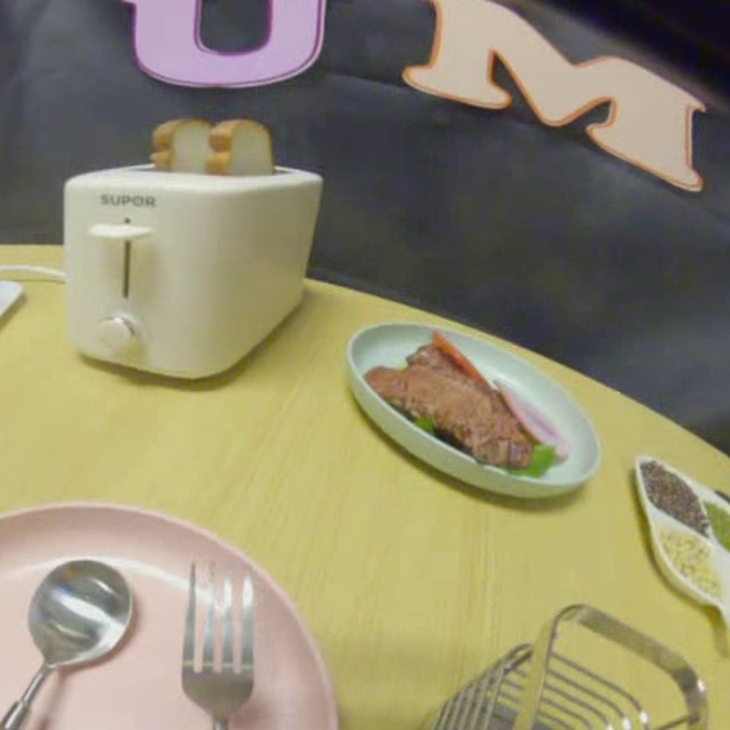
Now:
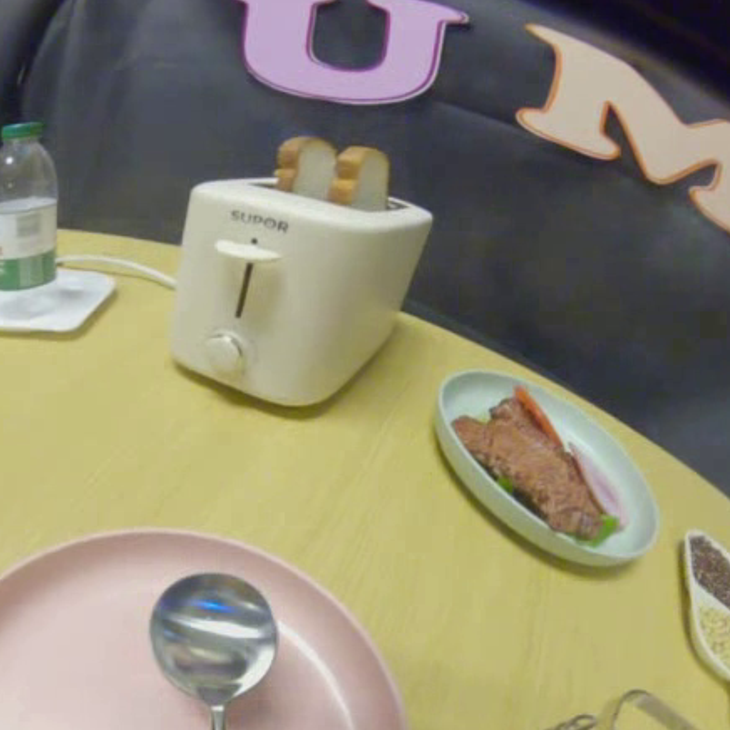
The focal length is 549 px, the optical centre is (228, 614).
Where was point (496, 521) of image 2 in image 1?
[421, 464]
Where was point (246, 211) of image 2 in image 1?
[115, 193]
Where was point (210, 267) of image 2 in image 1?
[91, 253]
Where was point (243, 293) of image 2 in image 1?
[127, 273]
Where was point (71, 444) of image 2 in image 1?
out of view
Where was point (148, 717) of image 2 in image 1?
[58, 698]
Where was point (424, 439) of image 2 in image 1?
[340, 394]
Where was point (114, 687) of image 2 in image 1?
[23, 670]
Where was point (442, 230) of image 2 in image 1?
[341, 194]
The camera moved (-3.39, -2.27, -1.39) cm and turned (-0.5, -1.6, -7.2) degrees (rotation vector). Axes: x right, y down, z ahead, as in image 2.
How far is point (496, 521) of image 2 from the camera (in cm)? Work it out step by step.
Match in image 1: (421, 464)
Lens distortion: too large to triangulate
Depth ≈ 33.4 cm
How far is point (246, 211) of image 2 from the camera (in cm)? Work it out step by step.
Match in image 1: (115, 193)
Lens distortion: too large to triangulate
Depth ≈ 23.0 cm
